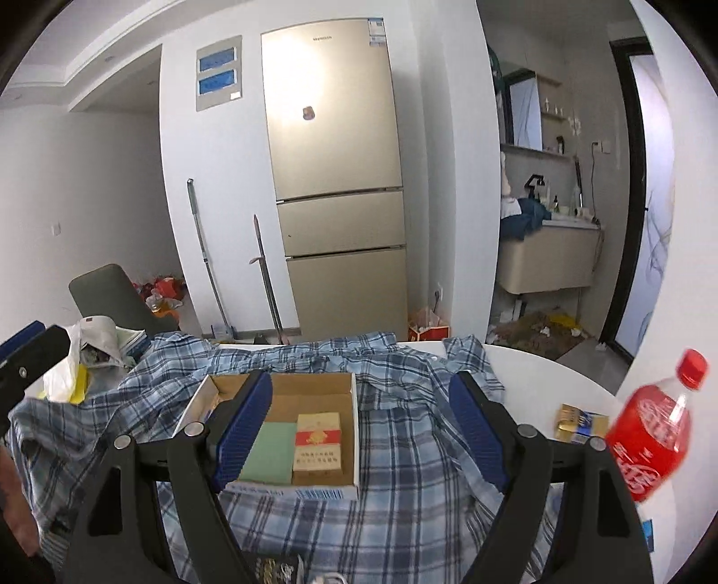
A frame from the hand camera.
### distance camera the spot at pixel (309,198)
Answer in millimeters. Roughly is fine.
1050

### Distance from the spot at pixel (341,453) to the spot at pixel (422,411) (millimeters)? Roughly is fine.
125

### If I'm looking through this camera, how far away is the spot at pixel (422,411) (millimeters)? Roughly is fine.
350

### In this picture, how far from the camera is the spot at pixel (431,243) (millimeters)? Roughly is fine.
1622

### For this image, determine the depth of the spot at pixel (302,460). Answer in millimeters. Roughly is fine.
272

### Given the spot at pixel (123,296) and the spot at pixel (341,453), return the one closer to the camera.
spot at pixel (341,453)

